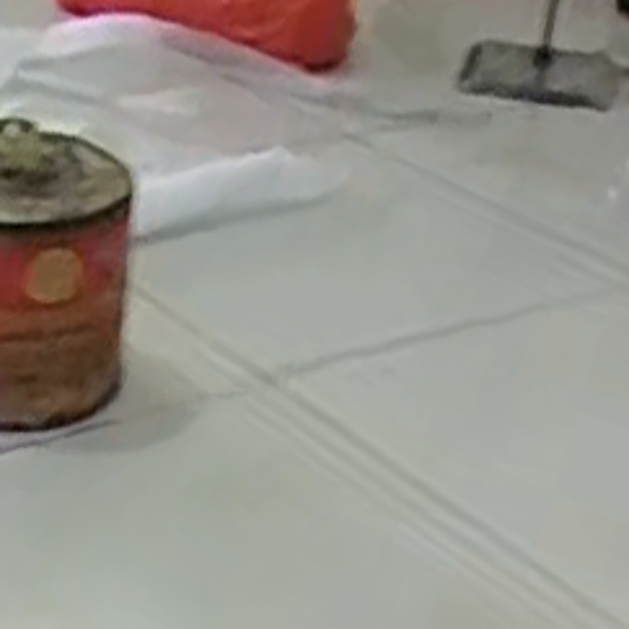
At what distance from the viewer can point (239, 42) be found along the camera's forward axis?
167.6cm

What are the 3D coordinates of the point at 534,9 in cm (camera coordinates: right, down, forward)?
(25.2, -34.9, 179.5)

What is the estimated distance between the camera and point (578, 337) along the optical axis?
1267 mm

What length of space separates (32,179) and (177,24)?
77.3 centimetres

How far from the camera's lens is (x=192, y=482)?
3.061 feet

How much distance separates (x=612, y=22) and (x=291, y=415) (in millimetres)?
1077

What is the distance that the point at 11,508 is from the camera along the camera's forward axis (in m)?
0.877

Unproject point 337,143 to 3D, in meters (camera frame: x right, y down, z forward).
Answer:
(0.023, -0.178, 1.602)

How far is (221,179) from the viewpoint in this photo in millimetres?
1318

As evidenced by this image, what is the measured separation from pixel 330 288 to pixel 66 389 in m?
0.454

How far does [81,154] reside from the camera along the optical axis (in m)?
0.943

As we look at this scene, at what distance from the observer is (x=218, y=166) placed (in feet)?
4.292

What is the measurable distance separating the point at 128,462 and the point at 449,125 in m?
0.723

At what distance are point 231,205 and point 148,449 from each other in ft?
1.346

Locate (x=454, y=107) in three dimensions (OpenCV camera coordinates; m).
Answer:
(0.141, -0.209, 1.572)

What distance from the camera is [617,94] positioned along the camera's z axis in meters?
1.770

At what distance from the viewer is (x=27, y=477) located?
0.893 meters
